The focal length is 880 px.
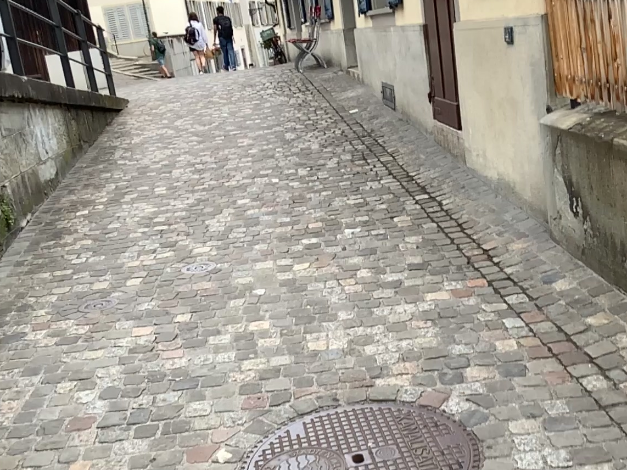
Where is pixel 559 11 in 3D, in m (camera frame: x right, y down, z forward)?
(1.08, -0.98, 3.85)

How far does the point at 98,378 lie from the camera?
3496 millimetres

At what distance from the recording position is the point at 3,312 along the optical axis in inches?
174

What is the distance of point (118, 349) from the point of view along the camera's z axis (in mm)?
3762

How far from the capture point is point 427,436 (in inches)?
109

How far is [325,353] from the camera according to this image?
11.4 feet

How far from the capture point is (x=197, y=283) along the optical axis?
4487 millimetres

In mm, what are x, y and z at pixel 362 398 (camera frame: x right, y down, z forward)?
(172, 580, 3078)

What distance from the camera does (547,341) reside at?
333 centimetres

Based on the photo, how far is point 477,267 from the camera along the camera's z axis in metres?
4.20

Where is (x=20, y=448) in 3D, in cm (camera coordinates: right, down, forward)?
(-100, 73, 300)

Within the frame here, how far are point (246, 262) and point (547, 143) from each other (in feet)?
5.51

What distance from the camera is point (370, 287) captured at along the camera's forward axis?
4.14 meters
